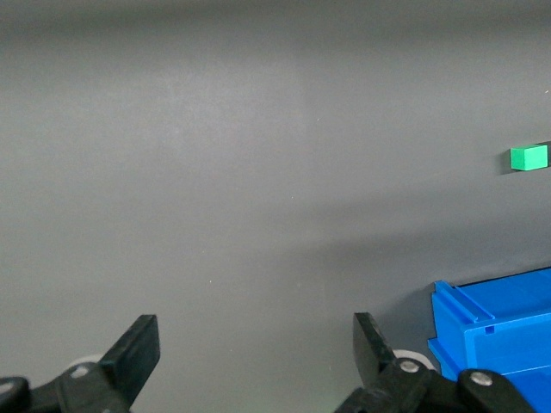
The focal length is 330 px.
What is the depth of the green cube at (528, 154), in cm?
53.6
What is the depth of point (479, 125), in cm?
54.6
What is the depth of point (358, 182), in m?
0.57
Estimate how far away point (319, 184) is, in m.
0.57
